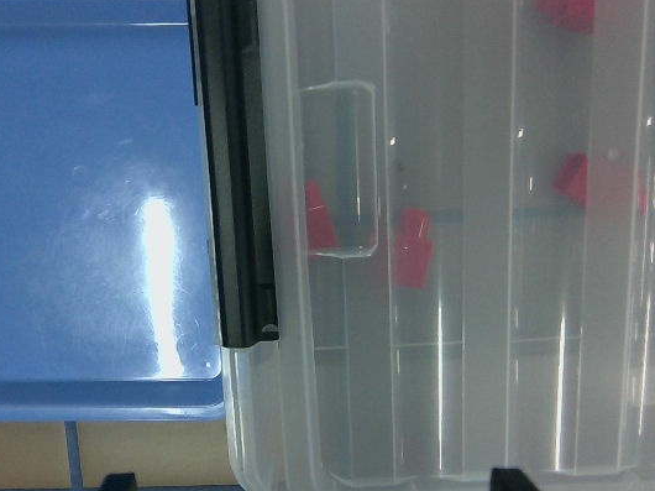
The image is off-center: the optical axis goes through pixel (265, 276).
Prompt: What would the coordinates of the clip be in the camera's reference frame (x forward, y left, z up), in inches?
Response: [10.7, 0.5, 2.1]

